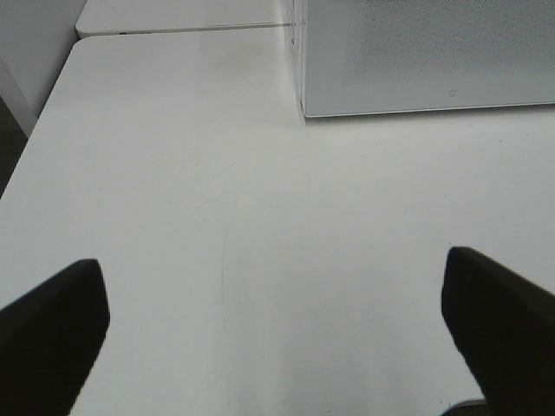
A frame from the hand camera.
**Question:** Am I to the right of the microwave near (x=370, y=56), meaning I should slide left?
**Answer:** No.

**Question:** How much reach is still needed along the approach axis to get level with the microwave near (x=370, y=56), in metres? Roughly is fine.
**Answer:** 0.39

